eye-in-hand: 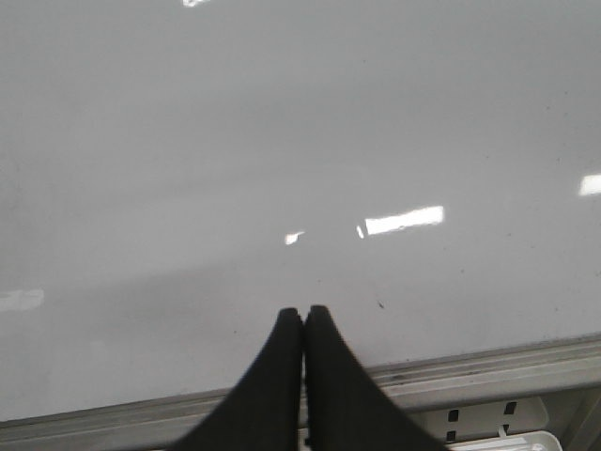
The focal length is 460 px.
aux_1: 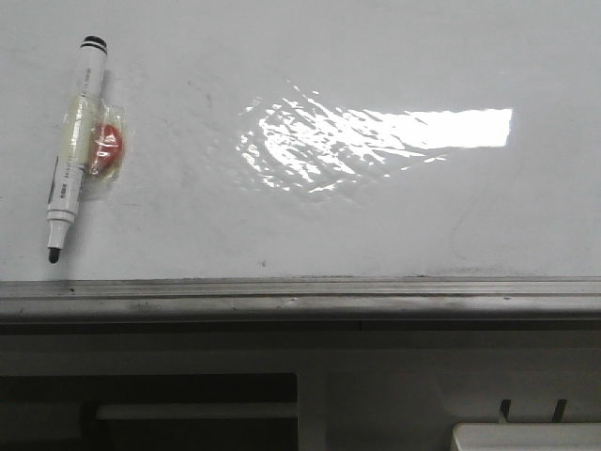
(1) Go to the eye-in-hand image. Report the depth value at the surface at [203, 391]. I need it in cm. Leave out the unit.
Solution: 19.9
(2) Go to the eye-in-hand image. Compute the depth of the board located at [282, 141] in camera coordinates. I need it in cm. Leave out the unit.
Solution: 19.7
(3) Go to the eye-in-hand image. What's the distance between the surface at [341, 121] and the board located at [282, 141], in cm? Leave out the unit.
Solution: 2.7
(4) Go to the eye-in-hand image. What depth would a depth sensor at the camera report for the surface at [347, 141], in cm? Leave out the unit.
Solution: 19.6
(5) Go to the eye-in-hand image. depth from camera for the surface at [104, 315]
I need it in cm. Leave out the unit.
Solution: 20.8
